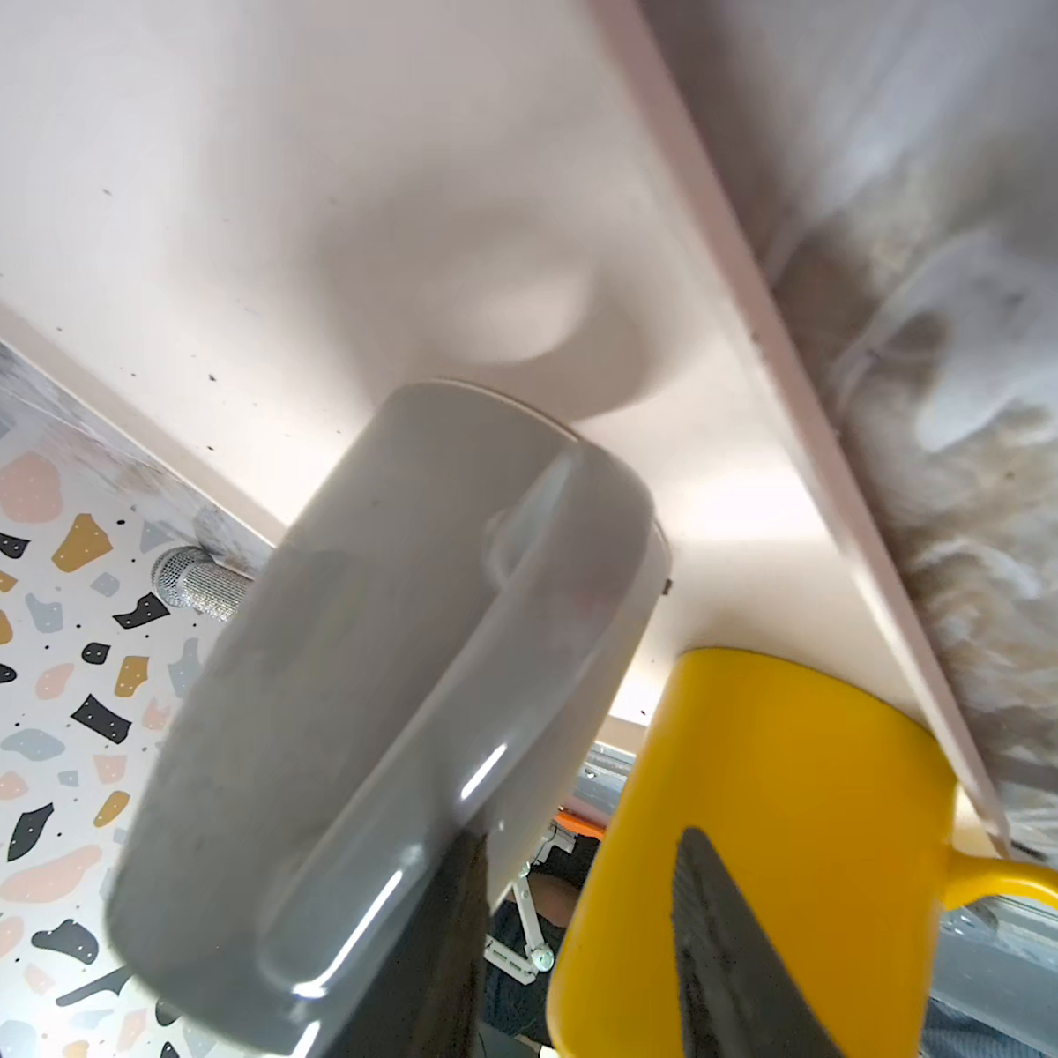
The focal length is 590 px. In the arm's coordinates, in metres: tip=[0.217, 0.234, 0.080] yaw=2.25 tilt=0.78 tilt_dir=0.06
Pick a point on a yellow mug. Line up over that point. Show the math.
Yellow mug: pixel (783, 762)
Where the gripper would land: (723, 537)
Offset right in the image ≈ 0.033 m
Offset up in the image ≈ -0.040 m
Image right, in the arm's axes = (cos(yaw), sin(yaw)) = (cos(2.25), sin(2.25)) = (-0.628, 0.778)
Image up, in the arm's axes = (-sin(yaw), cos(yaw)) = (-0.778, -0.628)
Move = offset right * image right + offset up * image up = 0.033 * (-0.628, 0.778) + (-0.040) * (-0.778, -0.628) = (0.010, 0.051) m
Target = tip + move = (0.217, 0.234) + (0.010, 0.051) = (0.227, 0.285) m
Distance to move = sqrt(0.010^2 + 0.051^2) = 0.052 m
Already lined up (within 0.02 m)? 0.052 >= 0.02, so no
